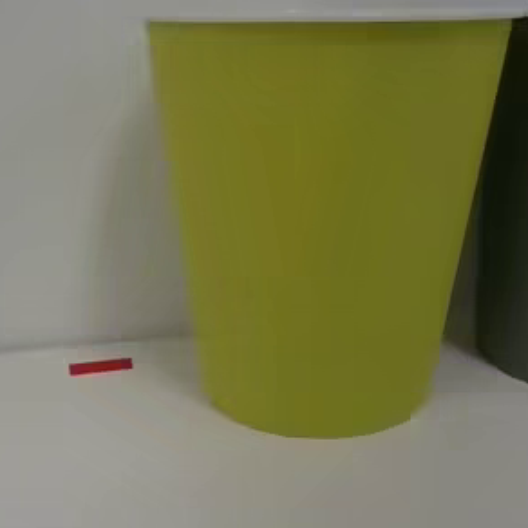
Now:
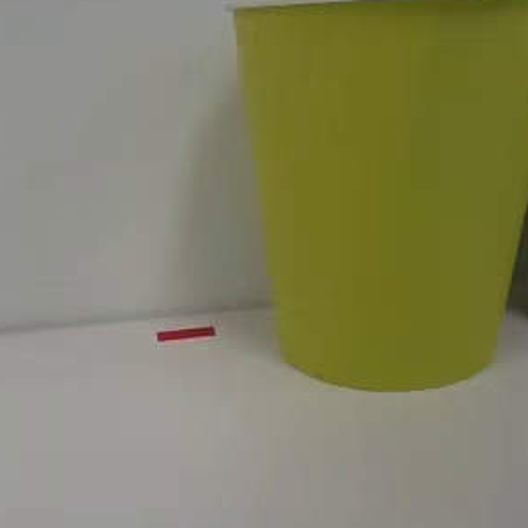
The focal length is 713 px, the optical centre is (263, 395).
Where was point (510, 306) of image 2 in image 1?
[445, 342]
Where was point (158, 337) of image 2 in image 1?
[69, 369]
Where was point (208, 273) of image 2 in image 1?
[127, 300]
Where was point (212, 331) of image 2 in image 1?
[129, 364]
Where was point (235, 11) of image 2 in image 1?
[151, 25]
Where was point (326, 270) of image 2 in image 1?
[251, 308]
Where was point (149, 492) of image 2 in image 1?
out of view
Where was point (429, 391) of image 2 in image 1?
[361, 437]
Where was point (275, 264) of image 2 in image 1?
[197, 299]
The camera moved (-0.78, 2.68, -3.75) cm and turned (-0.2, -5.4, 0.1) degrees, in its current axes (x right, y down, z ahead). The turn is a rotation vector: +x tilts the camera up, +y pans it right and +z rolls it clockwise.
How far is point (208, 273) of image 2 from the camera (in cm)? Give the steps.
In image 1: (127, 300)
Lens distortion: small
Without the rotation = (127, 300) rotated by (0.2, 5.4, -0.1) degrees = (195, 299)
Parallax in y = 299 − 273 = 26 px
Pixels from centre = 299 − 395 = -96 px
Depth = (focal length × move down − pixels from centre × move ahead) / parallax = (713 × 2.68 − (-96) × (-3.75)) / 26 = (1910.84 − 360) / 26 = 1550.84 / 26 = 59.6 cm
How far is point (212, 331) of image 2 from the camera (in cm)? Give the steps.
In image 1: (129, 364)
Lens distortion: small
Without the rotation = (129, 364) rotated by (0.2, 5.4, -0.1) degrees = (197, 362)
Parallax in y = 362 − 331 = 31 px
Pixels from centre = 362 − 395 = -33 px
Depth = (focal length × move down − pixels from centre × move ahead) / parallax = (713 × 2.68 − (-33) × (-3.75)) / 31 = (1910.84 − 123.75) / 31 = 1787.09 / 31 = 57.6 cm
